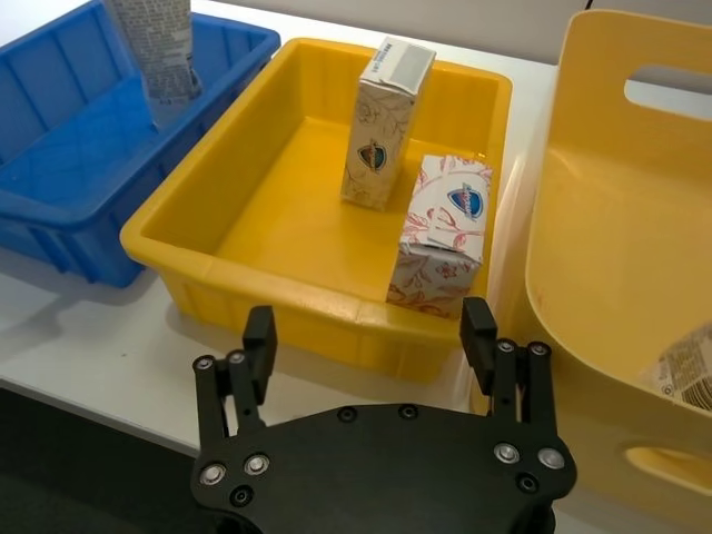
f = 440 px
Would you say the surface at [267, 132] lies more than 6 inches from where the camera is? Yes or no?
Yes

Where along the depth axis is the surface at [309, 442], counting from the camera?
It's about 11 centimetres away.

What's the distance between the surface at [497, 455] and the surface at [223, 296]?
The distance is about 16 centimetres.

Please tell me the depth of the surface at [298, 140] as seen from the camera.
I'd estimate 36 centimetres.

